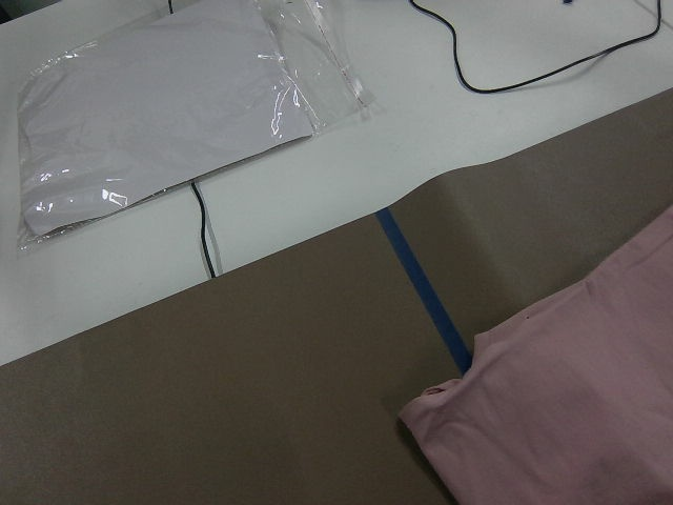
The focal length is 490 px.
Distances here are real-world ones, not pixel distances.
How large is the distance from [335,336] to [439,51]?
0.420 meters

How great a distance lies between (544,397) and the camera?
27.3 cm

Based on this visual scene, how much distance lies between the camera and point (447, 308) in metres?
0.308

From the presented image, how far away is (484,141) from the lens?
0.504 metres

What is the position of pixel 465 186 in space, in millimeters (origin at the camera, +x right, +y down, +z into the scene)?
(91, -49, 349)

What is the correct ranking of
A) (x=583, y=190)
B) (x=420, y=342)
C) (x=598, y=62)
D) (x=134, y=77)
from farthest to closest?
(x=134, y=77) > (x=598, y=62) > (x=583, y=190) > (x=420, y=342)

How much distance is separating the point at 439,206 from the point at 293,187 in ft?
0.687

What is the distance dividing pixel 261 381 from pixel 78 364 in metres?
0.131

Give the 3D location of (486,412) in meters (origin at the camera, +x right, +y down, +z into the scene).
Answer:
(0.082, 0.087, 0.269)

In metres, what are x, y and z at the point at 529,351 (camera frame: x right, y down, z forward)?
(0.112, 0.056, 0.285)

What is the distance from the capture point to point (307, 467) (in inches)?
10.83

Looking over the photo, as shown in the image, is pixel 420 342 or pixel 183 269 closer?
pixel 420 342

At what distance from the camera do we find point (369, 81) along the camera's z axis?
577 mm

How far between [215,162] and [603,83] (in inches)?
16.78

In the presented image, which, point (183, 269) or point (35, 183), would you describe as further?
point (35, 183)

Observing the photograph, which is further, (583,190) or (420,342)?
(583,190)

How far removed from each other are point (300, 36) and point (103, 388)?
0.498 m

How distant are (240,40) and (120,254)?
32.2cm

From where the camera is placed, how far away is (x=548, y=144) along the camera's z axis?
35.9 centimetres

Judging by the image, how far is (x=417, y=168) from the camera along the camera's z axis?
500mm

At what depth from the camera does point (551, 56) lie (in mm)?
550

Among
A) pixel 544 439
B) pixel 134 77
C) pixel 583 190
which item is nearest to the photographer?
pixel 544 439

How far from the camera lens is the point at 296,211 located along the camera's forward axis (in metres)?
0.497
